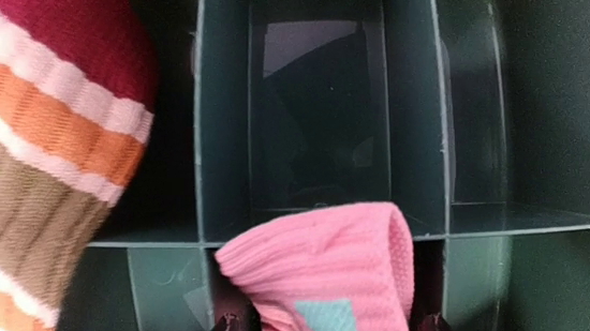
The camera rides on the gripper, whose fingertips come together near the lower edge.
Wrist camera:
Question: Measure the sideways offset of the pink rolled sock seen at column 328, row 313 from the jaws.
Answer: left: 0.1 centimeters

Question: In this wrist-cam shot, is the green divided bin seen at column 532, row 99 on the left or the right side of the fingers?
Answer: right

Question: distance from camera to the pink rolled sock seen at column 328, row 313?
Answer: 7.9 centimeters

Question: Given the gripper's current pointing direction, how far ahead of the fingertips is the green divided bin seen at column 532, row 99?
Answer: 8.1 centimeters

